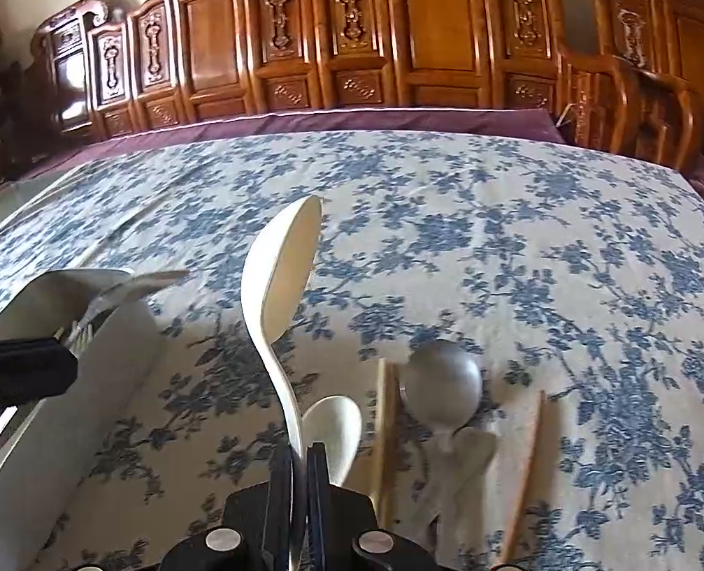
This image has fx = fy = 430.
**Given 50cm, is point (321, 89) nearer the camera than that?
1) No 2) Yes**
1

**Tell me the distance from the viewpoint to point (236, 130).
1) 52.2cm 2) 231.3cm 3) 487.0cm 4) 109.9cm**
4

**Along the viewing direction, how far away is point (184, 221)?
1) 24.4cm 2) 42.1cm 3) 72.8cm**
2

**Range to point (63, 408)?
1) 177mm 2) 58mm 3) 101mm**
1

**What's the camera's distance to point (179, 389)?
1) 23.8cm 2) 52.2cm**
1

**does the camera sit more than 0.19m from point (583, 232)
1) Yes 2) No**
1

